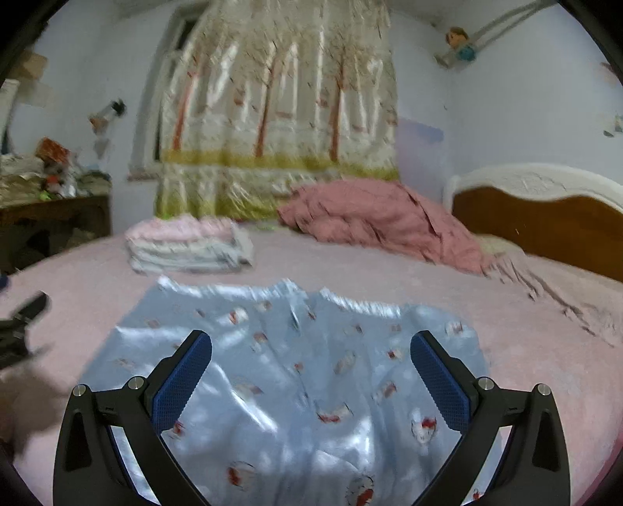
the surface at [313, 283] distance to camera ... 0.532 m
the surface at [258, 128] distance to camera ... 1.222 m
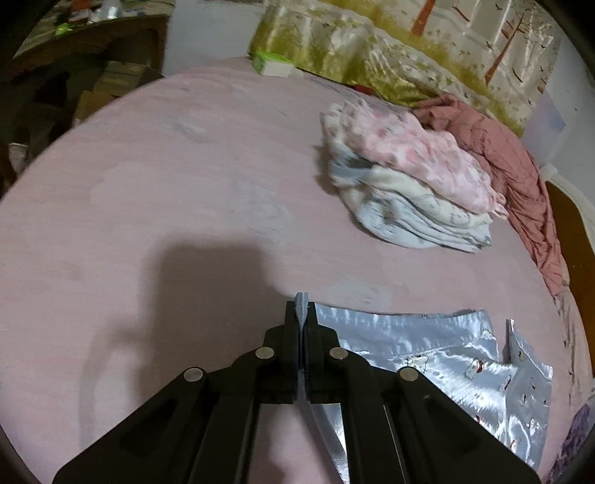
the surface at [440, 259] distance to camera ... 0.267 m
the surface at [212, 166] distance to camera ... 0.222 m
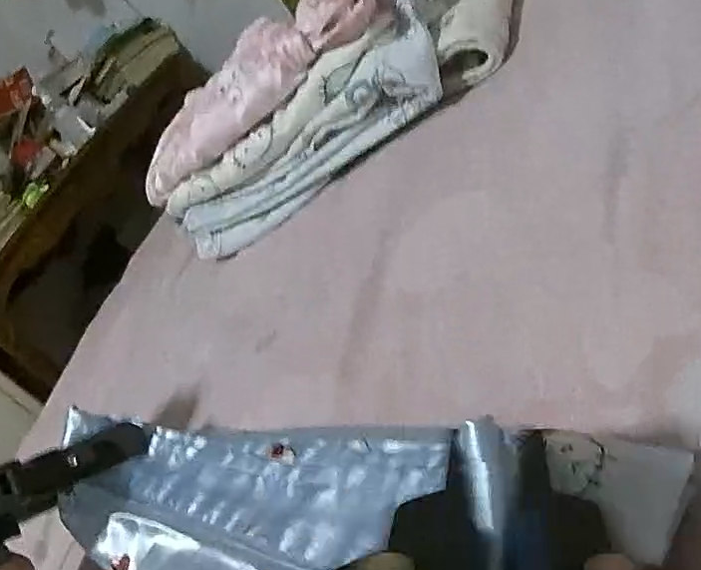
the surface at [534, 179] distance to camera ... 0.260 m
the surface at [156, 454] distance to camera ... 0.281 m
